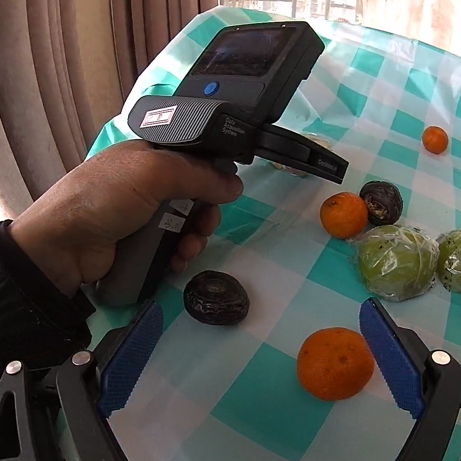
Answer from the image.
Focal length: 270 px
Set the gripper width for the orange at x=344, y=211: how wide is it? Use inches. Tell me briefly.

roughly 1.5 in

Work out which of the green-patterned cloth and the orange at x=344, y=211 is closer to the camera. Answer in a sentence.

The green-patterned cloth is closer to the camera.

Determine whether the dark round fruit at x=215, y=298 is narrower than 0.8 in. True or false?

False

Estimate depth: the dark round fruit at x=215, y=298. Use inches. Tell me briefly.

Looks like 5.8 in.

